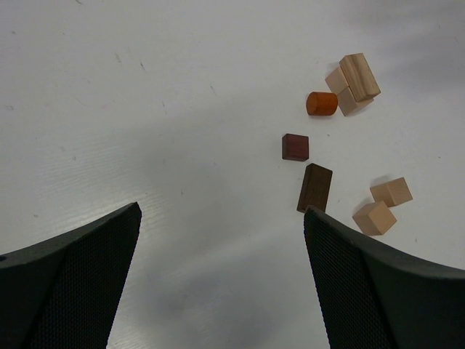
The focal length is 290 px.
width of the dark red cube in scene - 3 cm
gripper opening for the orange cylinder - 4 cm
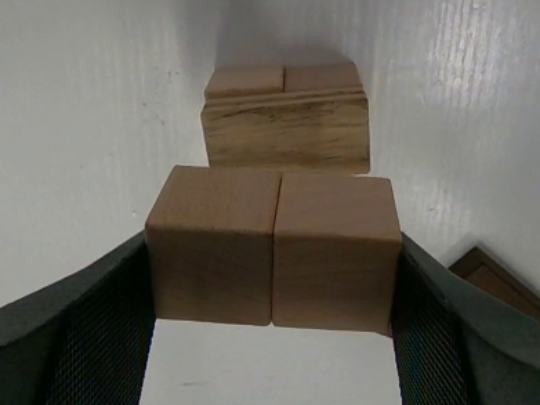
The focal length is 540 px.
width of the tan block at pixel (211, 217) in scene - 3 cm
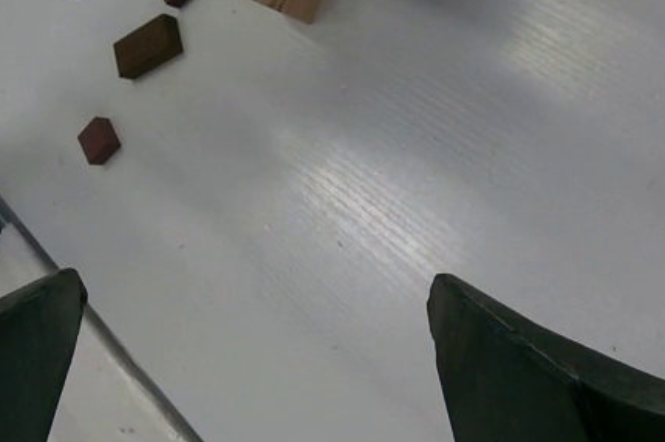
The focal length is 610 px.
width of the dark block at pixel (155, 42) in scene - 3 cm
